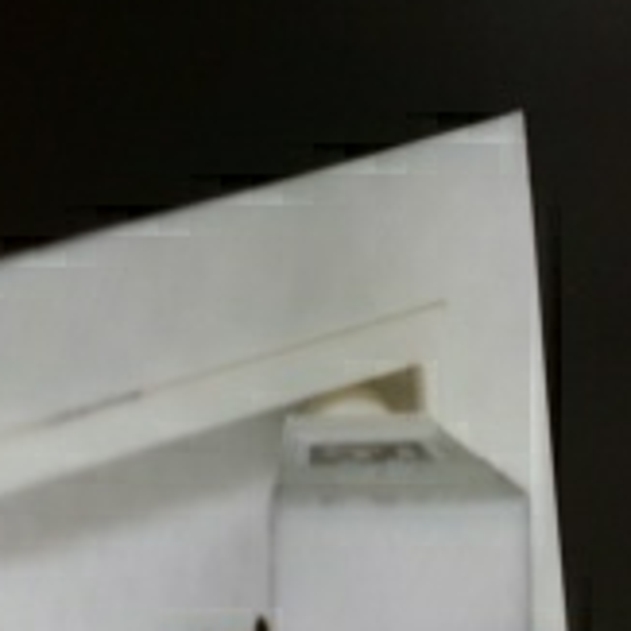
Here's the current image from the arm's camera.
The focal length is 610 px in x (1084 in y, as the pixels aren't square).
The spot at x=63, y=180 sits 6 inches from the camera.
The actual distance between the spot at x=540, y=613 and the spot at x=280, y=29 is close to 4 inches.
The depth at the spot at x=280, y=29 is 6 inches.
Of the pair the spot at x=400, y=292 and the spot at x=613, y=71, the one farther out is the spot at x=613, y=71.
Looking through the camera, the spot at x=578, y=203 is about 6 inches away.
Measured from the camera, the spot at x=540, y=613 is 5 inches away.
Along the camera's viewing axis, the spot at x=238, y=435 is 6 inches out.
